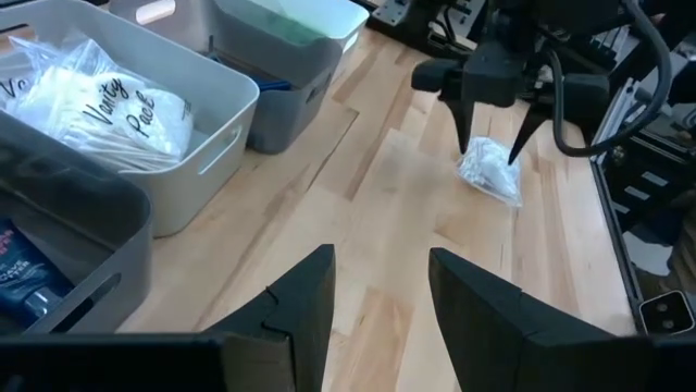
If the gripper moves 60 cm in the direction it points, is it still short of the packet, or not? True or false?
false
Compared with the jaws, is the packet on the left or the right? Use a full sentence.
From the hand's current position, the packet is to the right.
